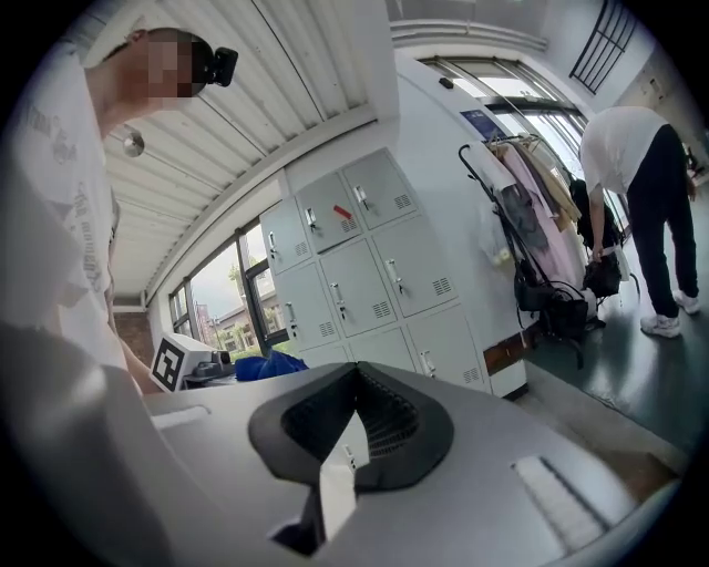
pixel of the lockers ... (377, 267)
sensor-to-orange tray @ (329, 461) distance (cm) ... Not in the image.
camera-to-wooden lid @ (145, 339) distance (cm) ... Not visible.
